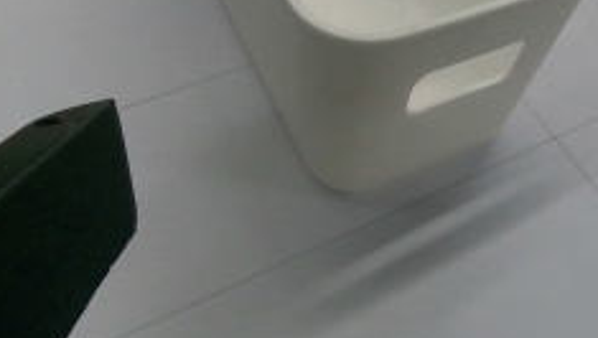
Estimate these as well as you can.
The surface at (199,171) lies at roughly 23 centimetres from the camera.
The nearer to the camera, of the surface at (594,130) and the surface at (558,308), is the surface at (558,308).
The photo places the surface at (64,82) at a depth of 25 centimetres.
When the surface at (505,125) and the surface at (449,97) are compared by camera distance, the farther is the surface at (505,125).
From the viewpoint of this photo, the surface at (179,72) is 25 centimetres away.
